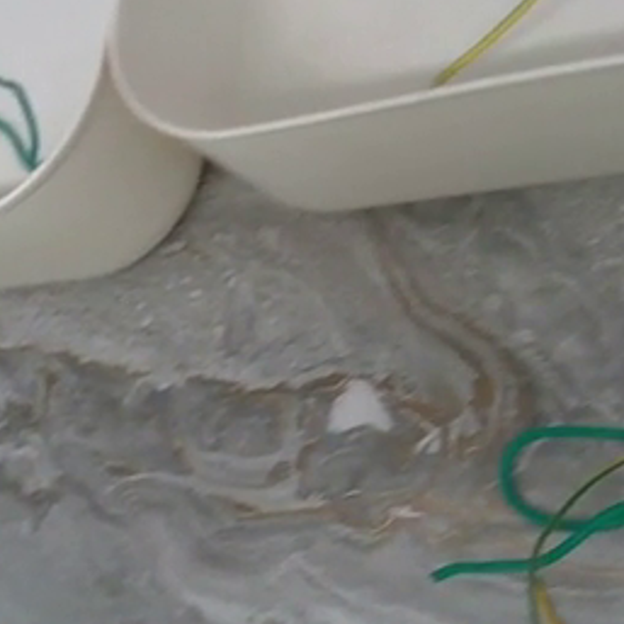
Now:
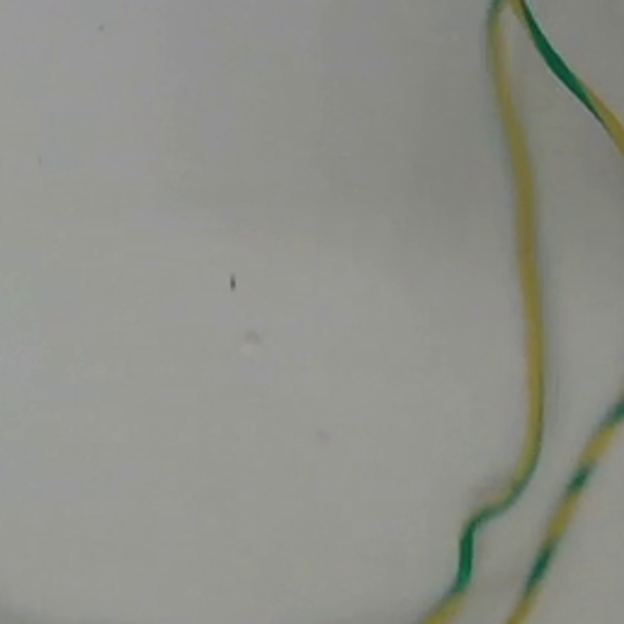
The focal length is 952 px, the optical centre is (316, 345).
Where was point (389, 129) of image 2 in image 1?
out of view
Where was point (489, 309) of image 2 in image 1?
out of view
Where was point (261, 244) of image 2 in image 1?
out of view
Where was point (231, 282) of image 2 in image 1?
out of view
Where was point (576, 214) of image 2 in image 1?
out of view
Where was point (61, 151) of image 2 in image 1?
out of view
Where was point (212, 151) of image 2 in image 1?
out of view
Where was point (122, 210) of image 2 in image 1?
out of view
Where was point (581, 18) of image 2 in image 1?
out of view
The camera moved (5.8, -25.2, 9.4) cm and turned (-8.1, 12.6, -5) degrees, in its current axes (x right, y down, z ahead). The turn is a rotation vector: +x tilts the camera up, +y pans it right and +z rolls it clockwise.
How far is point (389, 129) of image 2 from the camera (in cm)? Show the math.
In image 1: out of view, so can't triangulate
Depth by eye ~ 22.6 cm
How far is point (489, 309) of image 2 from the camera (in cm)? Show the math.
In image 1: out of view, so can't triangulate
Depth by eye ~ 21.1 cm
